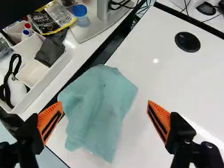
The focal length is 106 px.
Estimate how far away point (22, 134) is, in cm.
10.3
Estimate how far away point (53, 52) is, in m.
0.321
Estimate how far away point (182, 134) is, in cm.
10.2
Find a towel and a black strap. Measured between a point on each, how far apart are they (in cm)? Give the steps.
Towel: at (98, 107), depth ≈ 22.9 cm
Black strap: at (4, 89), depth ≈ 32.5 cm
Offset across the image ≈ 29.8 cm
Depth offset = 32.5 − 22.9 = 9.6 cm
Distance = √(offset across the image² + depth offset²) = √(29.8² + 9.6²) = 31.3 cm
